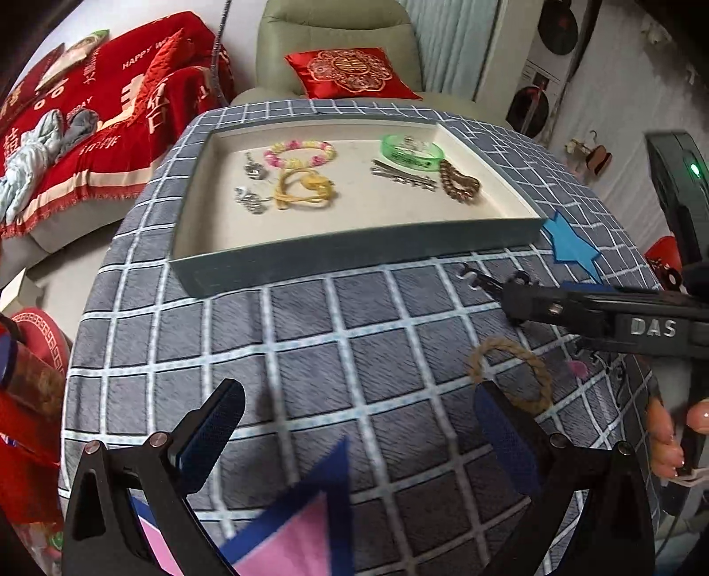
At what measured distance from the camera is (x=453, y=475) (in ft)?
0.36

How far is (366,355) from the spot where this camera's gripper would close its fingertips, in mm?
16

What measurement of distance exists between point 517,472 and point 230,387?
108 millimetres

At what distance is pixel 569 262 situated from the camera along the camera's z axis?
221 millimetres

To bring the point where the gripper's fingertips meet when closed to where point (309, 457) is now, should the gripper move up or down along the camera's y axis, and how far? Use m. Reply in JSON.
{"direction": "down", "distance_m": 0.036}

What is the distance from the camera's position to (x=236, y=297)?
0.15 m

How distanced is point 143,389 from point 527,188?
453 mm

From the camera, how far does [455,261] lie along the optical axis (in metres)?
0.19

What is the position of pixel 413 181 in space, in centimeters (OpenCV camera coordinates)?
(5.3, -11.6, 23.9)

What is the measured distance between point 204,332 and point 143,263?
0.09 meters

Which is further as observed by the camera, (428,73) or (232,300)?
(428,73)

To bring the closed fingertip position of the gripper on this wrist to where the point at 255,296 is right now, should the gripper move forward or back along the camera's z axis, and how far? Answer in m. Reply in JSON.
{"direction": "forward", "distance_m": 0.026}

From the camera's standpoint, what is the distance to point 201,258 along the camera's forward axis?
0.411 feet

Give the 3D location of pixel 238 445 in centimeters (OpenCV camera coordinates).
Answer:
(-5.7, 6.8, 10.9)

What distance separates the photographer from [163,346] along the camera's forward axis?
0.13m

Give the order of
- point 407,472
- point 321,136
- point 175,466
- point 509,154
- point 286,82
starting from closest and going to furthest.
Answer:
point 175,466, point 407,472, point 321,136, point 509,154, point 286,82

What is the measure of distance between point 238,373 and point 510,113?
2.04m

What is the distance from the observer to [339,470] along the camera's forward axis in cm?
10.8

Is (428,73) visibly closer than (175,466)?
No

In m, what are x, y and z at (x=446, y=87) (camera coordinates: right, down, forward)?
(0.427, -1.046, 0.966)

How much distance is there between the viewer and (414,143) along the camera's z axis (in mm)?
288

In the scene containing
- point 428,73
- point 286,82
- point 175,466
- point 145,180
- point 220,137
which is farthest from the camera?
point 428,73

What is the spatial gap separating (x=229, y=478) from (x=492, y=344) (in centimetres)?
16.5

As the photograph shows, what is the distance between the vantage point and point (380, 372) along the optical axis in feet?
0.46

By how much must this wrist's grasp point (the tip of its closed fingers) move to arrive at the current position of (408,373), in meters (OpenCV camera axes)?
(0.027, 0.002, 0.010)

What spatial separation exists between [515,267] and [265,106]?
0.47m

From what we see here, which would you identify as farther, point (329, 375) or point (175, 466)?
point (329, 375)
